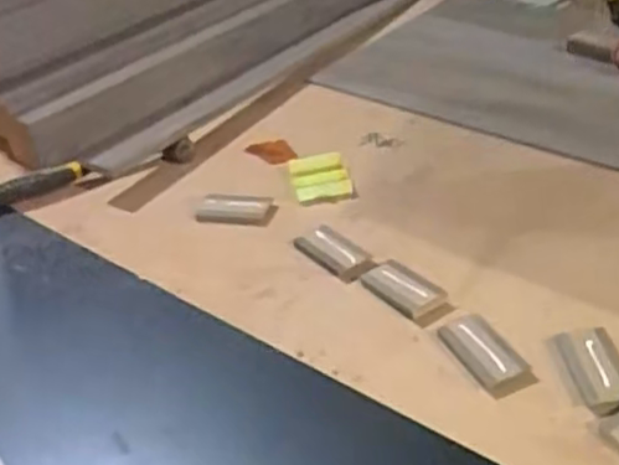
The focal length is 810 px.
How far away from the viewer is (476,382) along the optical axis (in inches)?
24.84

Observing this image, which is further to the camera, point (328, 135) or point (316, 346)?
point (328, 135)

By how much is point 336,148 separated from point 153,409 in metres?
0.354

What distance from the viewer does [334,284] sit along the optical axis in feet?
2.579

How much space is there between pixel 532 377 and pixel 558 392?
0.025m

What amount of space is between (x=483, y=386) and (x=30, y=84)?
677mm

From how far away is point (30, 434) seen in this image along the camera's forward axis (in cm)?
81.3

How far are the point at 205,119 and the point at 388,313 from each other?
34.4 cm

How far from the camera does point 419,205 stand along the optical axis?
3.148 ft

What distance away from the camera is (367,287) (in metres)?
0.772

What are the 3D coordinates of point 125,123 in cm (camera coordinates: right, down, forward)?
(-22.7, -13.5, 100.8)

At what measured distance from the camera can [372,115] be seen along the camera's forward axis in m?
0.875

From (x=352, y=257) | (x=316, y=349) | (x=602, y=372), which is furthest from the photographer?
(x=352, y=257)

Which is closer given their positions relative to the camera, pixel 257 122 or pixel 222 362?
pixel 222 362

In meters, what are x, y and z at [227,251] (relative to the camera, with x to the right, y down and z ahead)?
(-0.088, 0.020, 0.873)

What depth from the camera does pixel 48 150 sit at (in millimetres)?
1034

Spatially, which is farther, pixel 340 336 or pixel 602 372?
pixel 340 336

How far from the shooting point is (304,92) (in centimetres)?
88.5

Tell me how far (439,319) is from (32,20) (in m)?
0.608

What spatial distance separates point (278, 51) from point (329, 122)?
3.81 inches

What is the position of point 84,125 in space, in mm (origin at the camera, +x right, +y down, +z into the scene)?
(-279, -132, 1014)

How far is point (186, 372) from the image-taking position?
779 mm

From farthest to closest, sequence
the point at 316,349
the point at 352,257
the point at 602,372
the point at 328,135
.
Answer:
1. the point at 328,135
2. the point at 352,257
3. the point at 316,349
4. the point at 602,372
